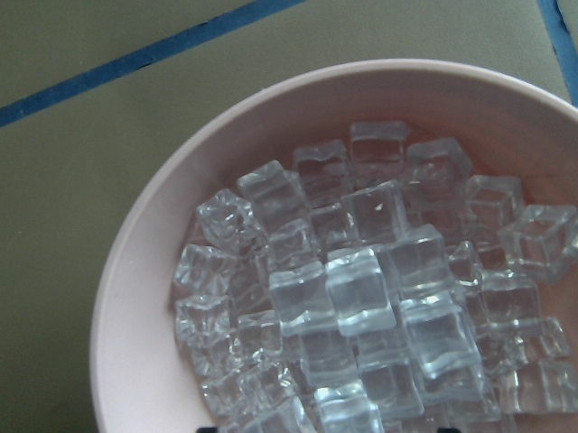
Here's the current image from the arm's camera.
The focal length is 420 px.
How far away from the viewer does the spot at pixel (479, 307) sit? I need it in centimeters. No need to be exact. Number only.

17

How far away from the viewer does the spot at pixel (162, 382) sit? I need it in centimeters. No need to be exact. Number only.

17

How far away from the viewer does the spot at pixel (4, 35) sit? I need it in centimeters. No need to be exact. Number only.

24

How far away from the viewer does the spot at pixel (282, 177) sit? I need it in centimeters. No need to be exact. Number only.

18

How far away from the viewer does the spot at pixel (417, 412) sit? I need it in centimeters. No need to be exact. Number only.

17

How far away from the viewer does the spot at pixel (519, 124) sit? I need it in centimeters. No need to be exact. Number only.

14

